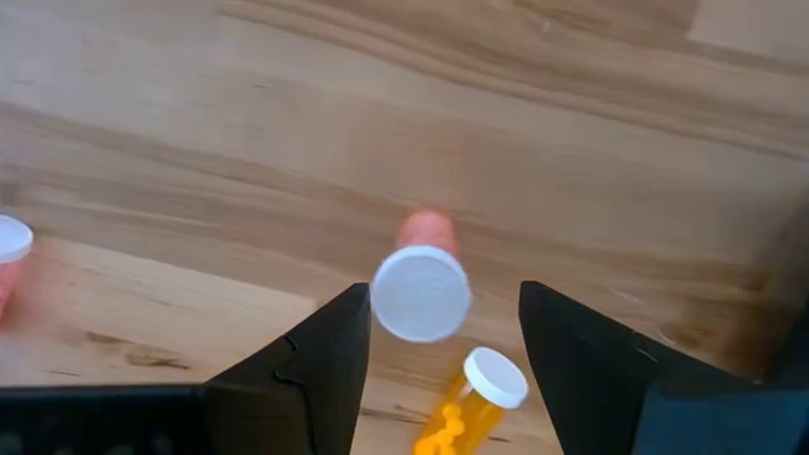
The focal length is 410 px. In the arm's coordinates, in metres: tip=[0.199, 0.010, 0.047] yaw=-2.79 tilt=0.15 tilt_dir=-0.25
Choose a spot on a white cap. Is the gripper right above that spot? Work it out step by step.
White cap: at (420, 285)
Spot straight below the gripper: (452, 297)
Error right in the image: about -0.008 m
Error up in the image: about 0.004 m
Image right, in the arm's axes = (cos(yaw), sin(yaw)) = (cos(-2.79), sin(-2.79)) = (-0.939, -0.344)
Image up, in the arm's axes = (-sin(yaw), cos(yaw)) = (0.344, -0.939)
Move = error right * image right + error up * image up = -0.008 * (-0.939, -0.344) + 0.004 * (0.344, -0.939) = (0.009, -0.001) m
New position = tip + move = (0.199, 0.010) + (0.009, -0.001) = (0.208, 0.009) m
Distance to move = sqrt(0.009^2 + (-0.001)^2) = 0.009 m
Lined up (within 0.02 m)? 0.009 < 0.02, so yes
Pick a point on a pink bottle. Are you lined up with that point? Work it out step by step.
Pink bottle: at (15, 233)
Spot straight below the gripper: (452, 297)
Error right in the image: about -0.191 m
Error up in the image: about -0.004 m
Image right, in the arm's axes = (cos(yaw), sin(yaw)) = (cos(-2.79), sin(-2.79)) = (-0.939, -0.344)
Image up, in the arm's axes = (-sin(yaw), cos(yaw)) = (0.344, -0.939)
Move = error right * image right + error up * image up = -0.191 * (-0.939, -0.344) + (-0.004) * (0.344, -0.939) = (0.178, 0.069) m
New position = tip + move = (0.199, 0.010) + (0.178, 0.069) = (0.377, 0.079) m
Distance to move = sqrt(0.178^2 + 0.069^2) = 0.191 m
Lined up (within 0.02 m)? 0.191 >= 0.02, so no
